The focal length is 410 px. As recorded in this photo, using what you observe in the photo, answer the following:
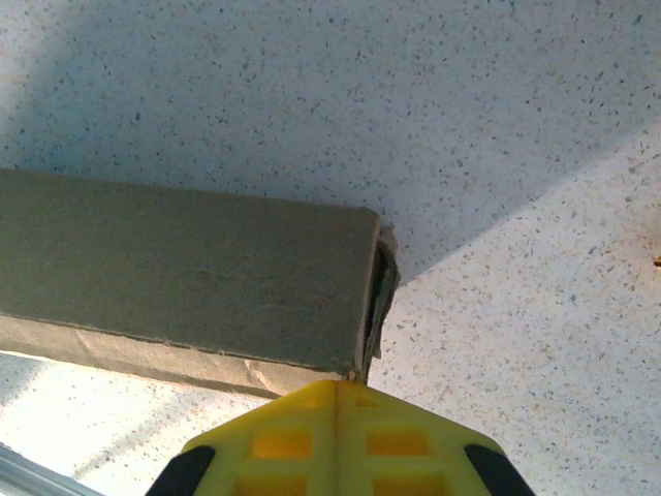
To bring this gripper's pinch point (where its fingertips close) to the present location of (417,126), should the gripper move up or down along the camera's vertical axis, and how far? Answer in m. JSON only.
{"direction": "up", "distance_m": 0.114}

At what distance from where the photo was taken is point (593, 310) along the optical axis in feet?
0.83

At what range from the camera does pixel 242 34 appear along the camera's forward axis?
0.26m

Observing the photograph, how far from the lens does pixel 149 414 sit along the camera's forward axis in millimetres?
311

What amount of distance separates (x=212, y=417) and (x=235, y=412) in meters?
0.02

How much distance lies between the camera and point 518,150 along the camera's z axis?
248 millimetres

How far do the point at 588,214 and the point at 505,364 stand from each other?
10.8cm

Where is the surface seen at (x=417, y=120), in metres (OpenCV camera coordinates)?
(0.054, -0.083, 0.255)

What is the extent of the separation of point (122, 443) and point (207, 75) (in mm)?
288

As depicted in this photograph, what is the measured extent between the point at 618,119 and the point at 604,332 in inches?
5.14

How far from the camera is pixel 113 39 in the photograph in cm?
27.8

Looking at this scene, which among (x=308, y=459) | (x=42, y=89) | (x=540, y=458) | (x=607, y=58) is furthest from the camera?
(x=42, y=89)

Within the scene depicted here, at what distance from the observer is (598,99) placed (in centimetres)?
23.8

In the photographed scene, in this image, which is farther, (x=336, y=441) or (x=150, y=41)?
(x=150, y=41)

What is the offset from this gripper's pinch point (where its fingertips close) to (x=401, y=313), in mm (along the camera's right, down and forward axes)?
(45, 7, 179)

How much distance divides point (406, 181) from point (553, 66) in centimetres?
10.9

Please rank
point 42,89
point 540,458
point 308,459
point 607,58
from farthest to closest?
point 42,89, point 540,458, point 607,58, point 308,459

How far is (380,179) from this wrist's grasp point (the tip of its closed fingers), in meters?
0.19

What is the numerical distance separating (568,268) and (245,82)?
241mm

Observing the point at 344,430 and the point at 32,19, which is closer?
the point at 344,430

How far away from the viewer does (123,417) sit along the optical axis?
31.5 centimetres

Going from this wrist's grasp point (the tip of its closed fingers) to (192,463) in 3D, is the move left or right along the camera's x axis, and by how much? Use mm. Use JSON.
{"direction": "left", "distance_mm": 22}

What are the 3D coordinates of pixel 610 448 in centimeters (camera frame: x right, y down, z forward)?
(18.3, 12.9, 26.2)

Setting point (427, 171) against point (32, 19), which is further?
point (32, 19)

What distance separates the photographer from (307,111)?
0.26 m

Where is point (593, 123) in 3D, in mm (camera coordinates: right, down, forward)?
(157, -77, 240)

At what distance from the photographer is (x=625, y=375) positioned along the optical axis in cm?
25.5
